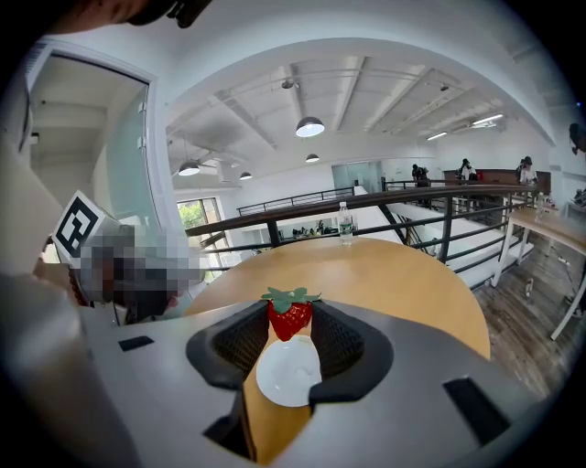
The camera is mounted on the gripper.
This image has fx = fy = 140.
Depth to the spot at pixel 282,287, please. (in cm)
About 49 cm.
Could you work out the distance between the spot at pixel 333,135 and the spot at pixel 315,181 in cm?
About 202 cm.
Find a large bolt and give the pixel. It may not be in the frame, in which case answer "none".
none
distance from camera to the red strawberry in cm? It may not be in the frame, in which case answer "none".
About 10 cm.
